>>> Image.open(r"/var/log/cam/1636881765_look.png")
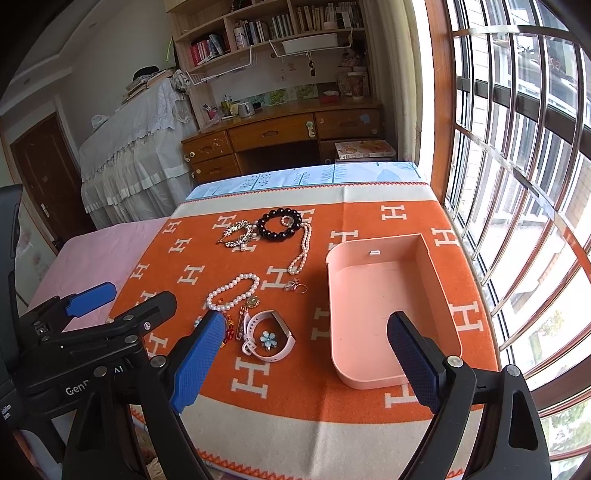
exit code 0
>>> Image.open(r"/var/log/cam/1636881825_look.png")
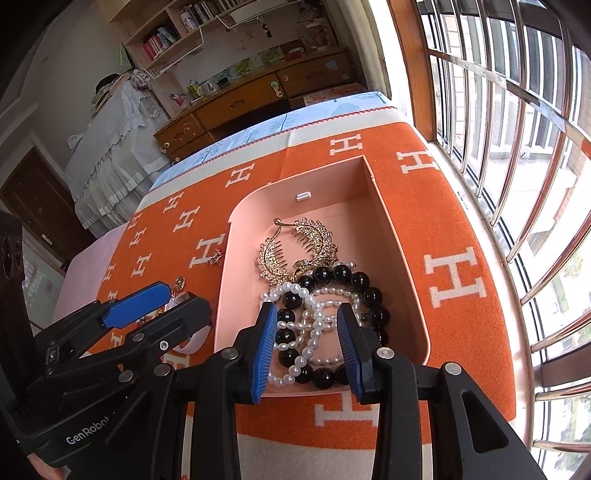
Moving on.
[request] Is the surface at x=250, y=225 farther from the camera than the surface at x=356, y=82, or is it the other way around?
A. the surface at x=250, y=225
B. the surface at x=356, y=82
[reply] B. the surface at x=356, y=82
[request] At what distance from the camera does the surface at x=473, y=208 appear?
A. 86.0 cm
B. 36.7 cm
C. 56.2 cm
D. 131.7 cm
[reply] C. 56.2 cm
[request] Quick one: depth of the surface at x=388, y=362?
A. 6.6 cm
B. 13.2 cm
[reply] A. 6.6 cm
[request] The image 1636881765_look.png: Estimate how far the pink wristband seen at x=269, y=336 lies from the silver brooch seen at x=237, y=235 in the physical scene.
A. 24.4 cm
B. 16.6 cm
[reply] A. 24.4 cm
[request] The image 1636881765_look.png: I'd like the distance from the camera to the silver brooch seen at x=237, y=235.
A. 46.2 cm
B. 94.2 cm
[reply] A. 46.2 cm
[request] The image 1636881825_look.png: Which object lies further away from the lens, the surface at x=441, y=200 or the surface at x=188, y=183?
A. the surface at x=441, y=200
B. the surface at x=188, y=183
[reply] B. the surface at x=188, y=183
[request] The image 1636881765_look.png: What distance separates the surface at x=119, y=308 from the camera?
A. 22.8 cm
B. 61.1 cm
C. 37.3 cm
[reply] C. 37.3 cm
